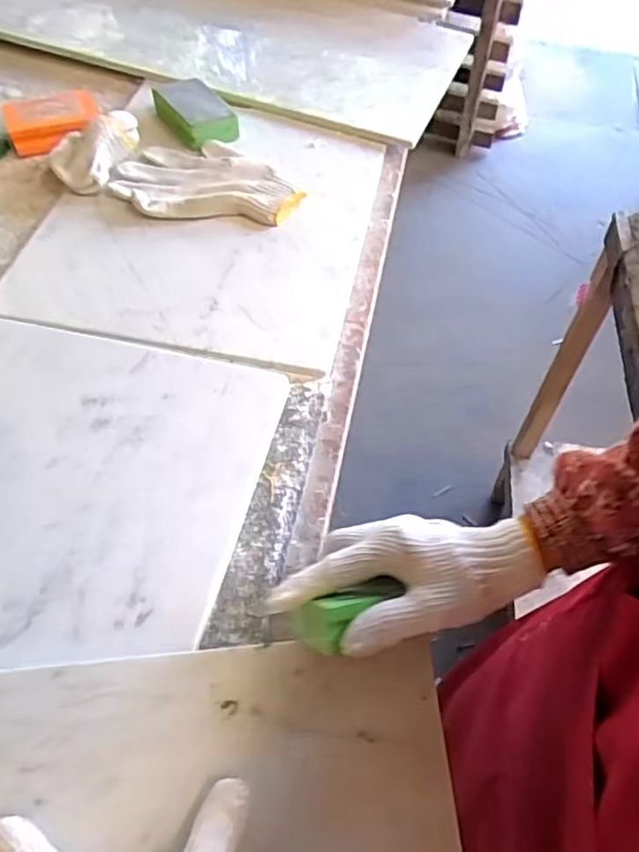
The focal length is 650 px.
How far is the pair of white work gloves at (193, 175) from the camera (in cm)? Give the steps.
Endpoints: (62, 139), (287, 213)
Actual size ≈ 24.3 cm
Size in pixels = √((287 − 62)² + (213 − 139)²) = 237 px
Distance = focal length × actual size / size in pixels = 650 × 24.3 / 237 = 66.6 cm
